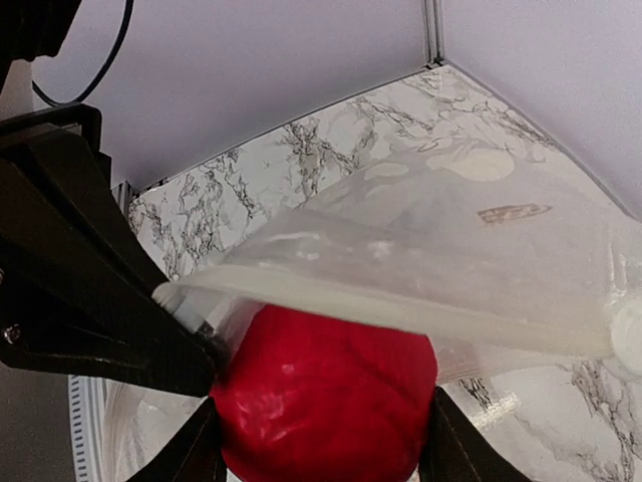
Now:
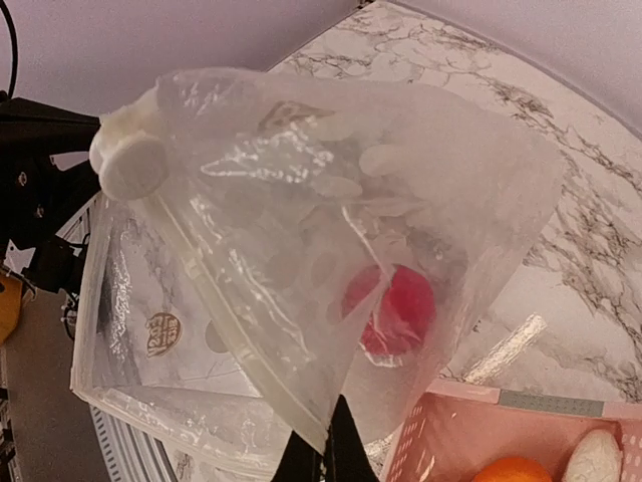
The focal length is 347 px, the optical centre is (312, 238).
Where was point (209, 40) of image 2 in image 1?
[278, 60]
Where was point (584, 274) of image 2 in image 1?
[591, 378]
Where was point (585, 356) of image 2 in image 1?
[577, 452]
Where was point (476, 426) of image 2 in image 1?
out of view
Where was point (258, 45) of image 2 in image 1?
[322, 78]
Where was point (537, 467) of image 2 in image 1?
out of view
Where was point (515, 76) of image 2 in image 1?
[564, 176]
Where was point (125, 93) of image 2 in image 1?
[182, 88]
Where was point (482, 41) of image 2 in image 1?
[540, 134]
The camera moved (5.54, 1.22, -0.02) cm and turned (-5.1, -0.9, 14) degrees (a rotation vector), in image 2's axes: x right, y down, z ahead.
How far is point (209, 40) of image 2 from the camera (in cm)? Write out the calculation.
Match in image 1: (278, 60)
Lens distortion: too large to triangulate
Depth: about 56.8 cm
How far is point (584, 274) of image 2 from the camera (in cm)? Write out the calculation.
Match in image 1: (591, 378)
Lens distortion: too large to triangulate
Depth: about 26.3 cm
